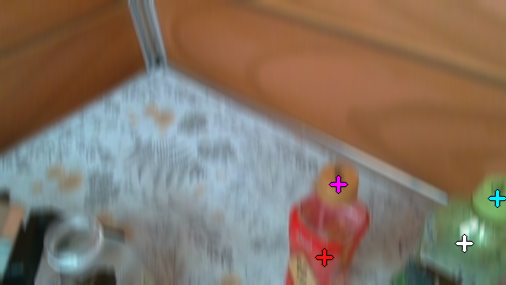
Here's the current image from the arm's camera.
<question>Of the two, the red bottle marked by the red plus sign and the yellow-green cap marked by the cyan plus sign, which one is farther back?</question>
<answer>The red bottle</answer>
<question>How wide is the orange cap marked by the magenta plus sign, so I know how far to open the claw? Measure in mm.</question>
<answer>~30 mm</answer>
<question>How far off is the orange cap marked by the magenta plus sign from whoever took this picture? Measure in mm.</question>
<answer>~249 mm</answer>
